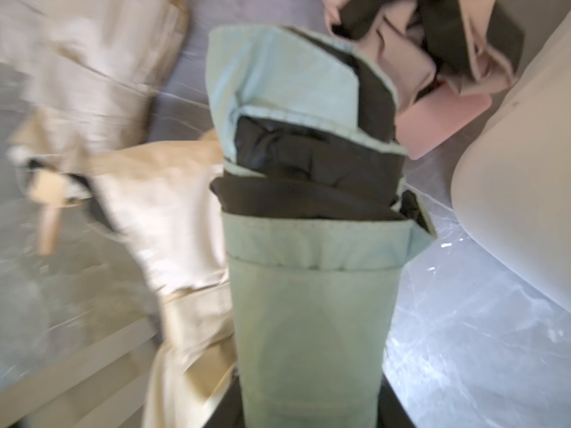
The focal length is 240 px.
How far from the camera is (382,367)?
0.069 metres

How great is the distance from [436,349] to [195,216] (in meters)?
0.173

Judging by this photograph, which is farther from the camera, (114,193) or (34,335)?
(34,335)

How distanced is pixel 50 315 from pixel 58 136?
19.7 centimetres

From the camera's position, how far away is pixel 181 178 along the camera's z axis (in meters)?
0.138

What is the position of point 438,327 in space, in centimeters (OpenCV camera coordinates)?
(10.3, 7.1, 15.2)

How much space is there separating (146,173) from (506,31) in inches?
7.31

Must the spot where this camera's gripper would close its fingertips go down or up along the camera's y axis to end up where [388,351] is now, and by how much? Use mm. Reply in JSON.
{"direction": "down", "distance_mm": 40}

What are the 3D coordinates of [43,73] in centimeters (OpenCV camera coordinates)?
(-14.9, -8.1, 16.4)

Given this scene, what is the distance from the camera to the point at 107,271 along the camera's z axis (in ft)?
0.795

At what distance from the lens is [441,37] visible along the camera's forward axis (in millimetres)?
101

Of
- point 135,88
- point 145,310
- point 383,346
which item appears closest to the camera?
point 383,346

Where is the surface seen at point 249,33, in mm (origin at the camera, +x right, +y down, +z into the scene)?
(-9, -44, 64)

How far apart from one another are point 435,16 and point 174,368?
8.09 inches

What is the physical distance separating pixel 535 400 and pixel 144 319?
29.3cm

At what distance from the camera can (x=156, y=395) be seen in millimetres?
135

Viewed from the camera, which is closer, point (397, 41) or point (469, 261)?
point (397, 41)

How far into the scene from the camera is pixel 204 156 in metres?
0.141

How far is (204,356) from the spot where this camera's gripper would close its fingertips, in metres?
0.073

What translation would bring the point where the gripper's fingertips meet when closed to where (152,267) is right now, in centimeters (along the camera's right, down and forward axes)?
(-8.1, -2.4, 4.3)

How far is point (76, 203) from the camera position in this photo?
0.190 m

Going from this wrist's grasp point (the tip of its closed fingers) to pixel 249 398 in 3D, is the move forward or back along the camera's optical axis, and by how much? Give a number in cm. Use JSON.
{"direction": "back", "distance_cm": 2.5}

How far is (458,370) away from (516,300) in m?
0.056

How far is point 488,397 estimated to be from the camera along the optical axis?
144mm

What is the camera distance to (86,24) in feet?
0.523

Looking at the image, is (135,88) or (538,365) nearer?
(538,365)

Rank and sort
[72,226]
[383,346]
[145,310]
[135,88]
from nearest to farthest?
1. [383,346]
2. [135,88]
3. [145,310]
4. [72,226]
